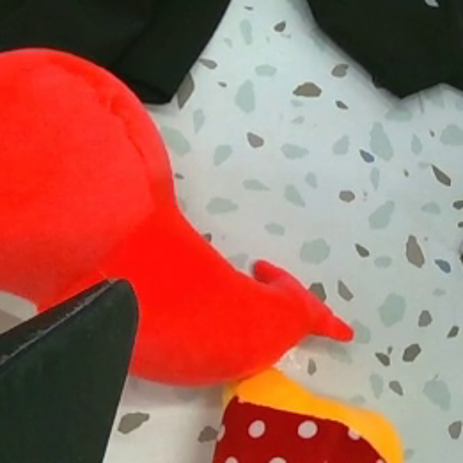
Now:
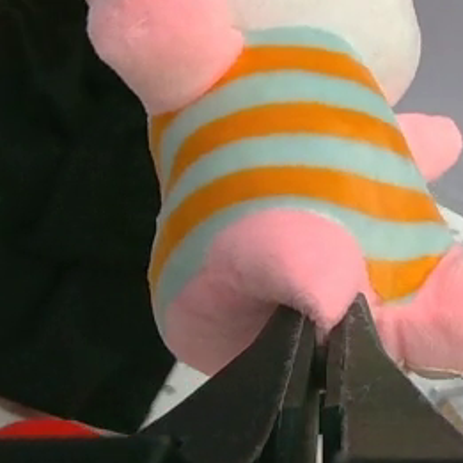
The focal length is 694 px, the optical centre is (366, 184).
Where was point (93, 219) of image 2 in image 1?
out of view
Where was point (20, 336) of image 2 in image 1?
[13, 7]
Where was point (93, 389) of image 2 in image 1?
[107, 55]
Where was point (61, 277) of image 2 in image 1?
out of view
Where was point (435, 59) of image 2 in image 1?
out of view
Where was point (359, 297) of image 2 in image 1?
moved
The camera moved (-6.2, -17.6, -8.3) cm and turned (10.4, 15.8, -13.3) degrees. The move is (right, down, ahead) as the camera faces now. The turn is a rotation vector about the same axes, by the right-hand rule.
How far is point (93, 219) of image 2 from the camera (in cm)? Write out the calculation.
Same point in image 1: out of view, so can't triangulate
Depth ≈ 43.7 cm
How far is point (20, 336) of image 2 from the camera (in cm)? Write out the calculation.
Same point in image 1: (13, 7)
Lens distortion: small
Without the rotation = (13, 7) rotated by (-10.4, -15.8, 13.3) degrees = (-201, 4)
Disparity in y = 4 − 336 = -332 px
Pixels from centre = 4 − 184 = -180 px
Depth = (focal length × move down − pixels from centre × move ahead) / disparity = (694 × (-17.6) − (-180) × (-8.3)) / (-332) = (-12214.4 − 1494) / (-332) = -13708.4 / (-332) = 41.3 cm
